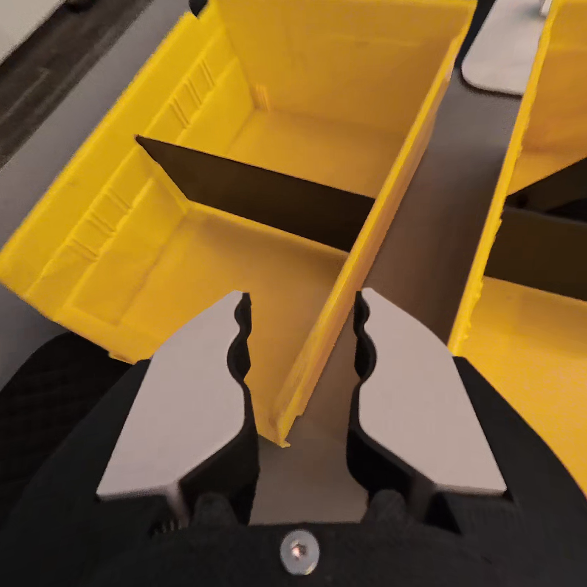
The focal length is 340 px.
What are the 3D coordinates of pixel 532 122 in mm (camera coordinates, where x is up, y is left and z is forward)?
(131, -187, 268)

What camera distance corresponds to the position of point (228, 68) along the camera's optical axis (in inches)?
12.97

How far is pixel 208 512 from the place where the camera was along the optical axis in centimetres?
5.6

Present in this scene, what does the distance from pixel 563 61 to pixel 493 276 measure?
14.6 cm

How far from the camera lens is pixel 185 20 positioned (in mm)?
286

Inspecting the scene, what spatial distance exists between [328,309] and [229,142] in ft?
0.87

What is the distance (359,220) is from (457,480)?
0.628 feet

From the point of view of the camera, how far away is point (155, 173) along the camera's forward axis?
298mm

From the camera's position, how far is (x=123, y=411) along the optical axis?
0.08 metres

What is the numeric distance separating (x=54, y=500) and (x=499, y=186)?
7.75 inches

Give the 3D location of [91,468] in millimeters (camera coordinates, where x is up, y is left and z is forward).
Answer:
(-34, 39, 65)

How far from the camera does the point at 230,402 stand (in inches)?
3.12

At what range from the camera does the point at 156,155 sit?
28.6 cm

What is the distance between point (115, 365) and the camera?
0.28 m

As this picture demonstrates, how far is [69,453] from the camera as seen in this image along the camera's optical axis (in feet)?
0.22

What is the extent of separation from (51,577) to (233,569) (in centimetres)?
2.8

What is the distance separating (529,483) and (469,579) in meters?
0.03

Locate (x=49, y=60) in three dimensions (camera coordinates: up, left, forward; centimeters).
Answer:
(133.6, 139.9, 212.2)
